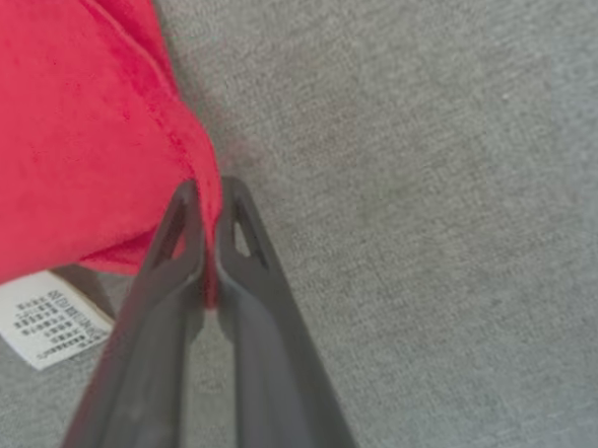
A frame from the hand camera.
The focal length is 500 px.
In reality, the white care label @ (43, 317) is 2.9 cm wide.
